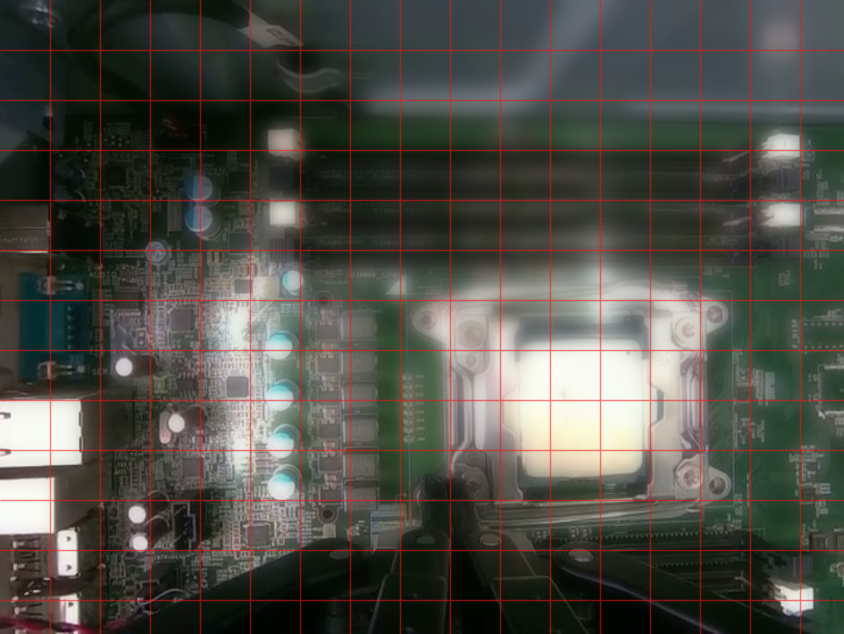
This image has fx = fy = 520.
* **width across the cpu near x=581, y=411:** 4 centimeters
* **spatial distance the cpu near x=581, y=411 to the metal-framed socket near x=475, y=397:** 3 centimeters
